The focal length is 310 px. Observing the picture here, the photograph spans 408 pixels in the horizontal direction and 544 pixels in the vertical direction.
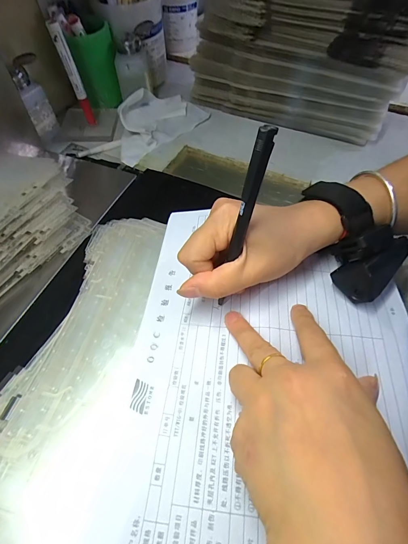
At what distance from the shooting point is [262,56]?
0.47m

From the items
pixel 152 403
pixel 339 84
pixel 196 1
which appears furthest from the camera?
pixel 196 1

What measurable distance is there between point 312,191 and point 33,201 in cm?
29.4

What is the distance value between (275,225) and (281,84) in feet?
1.24

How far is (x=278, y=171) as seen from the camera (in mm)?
466

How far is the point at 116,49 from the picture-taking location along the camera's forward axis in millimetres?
501

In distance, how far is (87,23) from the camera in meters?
0.50

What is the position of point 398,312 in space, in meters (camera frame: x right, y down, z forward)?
(0.155, 0.032, 0.244)

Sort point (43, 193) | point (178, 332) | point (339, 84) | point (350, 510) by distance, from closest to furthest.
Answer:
point (350, 510), point (178, 332), point (43, 193), point (339, 84)

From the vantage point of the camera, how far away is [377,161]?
48.0cm

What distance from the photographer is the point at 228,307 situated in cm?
24.7

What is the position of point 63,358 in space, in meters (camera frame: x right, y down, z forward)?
(-0.125, 0.077, 0.273)

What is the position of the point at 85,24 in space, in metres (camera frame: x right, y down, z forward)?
(-0.195, -0.405, 0.504)

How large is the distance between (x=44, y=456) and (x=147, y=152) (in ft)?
1.39

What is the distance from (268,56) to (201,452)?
529 millimetres

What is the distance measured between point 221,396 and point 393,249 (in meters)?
0.17

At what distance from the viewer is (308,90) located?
0.47 metres

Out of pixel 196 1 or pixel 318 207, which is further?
pixel 196 1

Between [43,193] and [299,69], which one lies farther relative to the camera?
[299,69]

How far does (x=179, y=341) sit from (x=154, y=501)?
0.10 m

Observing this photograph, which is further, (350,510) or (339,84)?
(339,84)

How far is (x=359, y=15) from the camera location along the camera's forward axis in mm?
369

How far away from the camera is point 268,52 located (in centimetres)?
46.4
